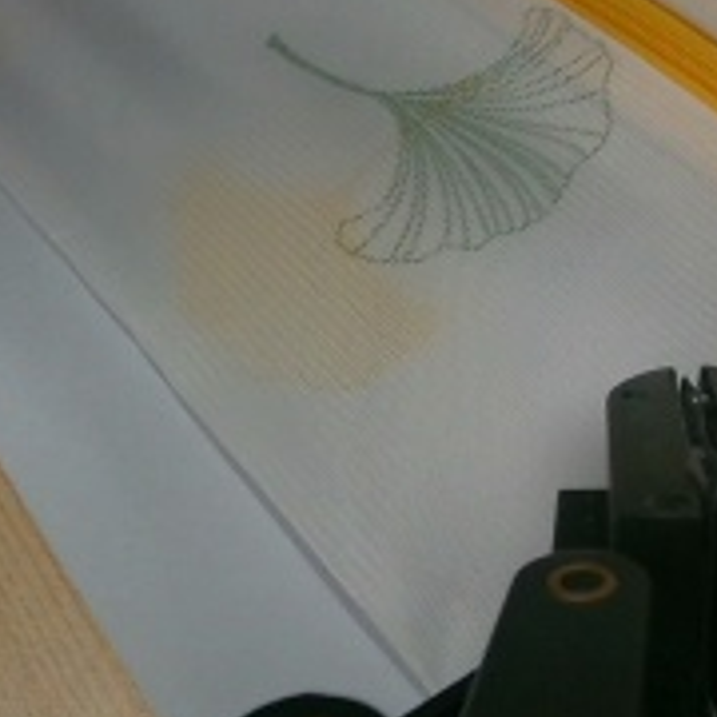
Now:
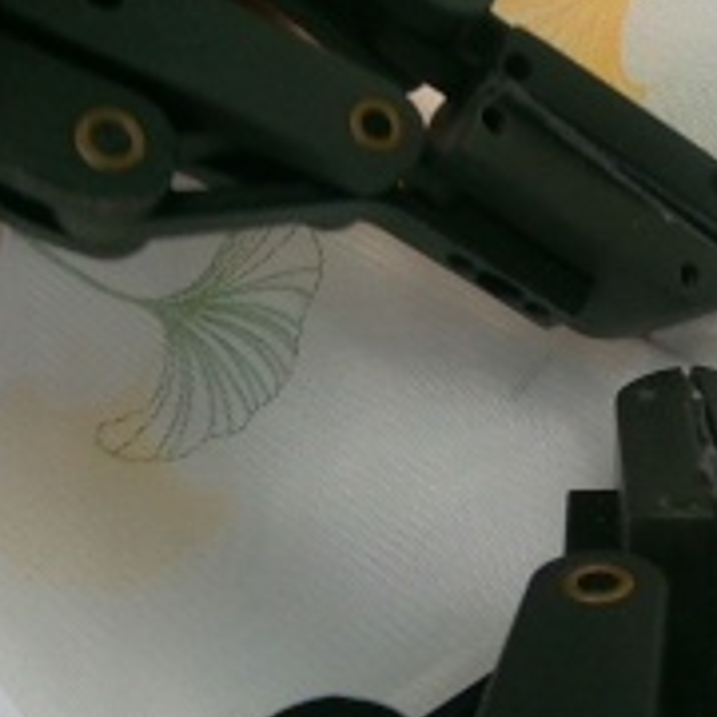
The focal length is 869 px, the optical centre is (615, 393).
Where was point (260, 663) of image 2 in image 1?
[462, 490]
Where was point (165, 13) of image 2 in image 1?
out of view
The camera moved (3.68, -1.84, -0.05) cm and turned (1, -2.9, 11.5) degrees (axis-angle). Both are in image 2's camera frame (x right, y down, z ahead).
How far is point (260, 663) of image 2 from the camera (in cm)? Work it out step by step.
In image 1: (462, 490)
Lens distortion: small
Corrected for the turn = (462, 490) rotated by (-1, 2.9, -11.5) degrees = (530, 529)
Parallax in x = 530 - 260 = 270 px
Pixels from centre = 530 - 615 = -85 px
Depth = (focal length · move right - pixels from centre · move ahead) / parallax = (869 · 3.68 - (-85) · (-0.05)) / 270 = (3197.92 - 4.25) / 270 = 3193.67 / 270 = 11.8 cm
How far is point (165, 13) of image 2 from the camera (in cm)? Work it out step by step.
In image 1: out of view, so can't triangulate
Estimated depth ≈ 7.0 cm
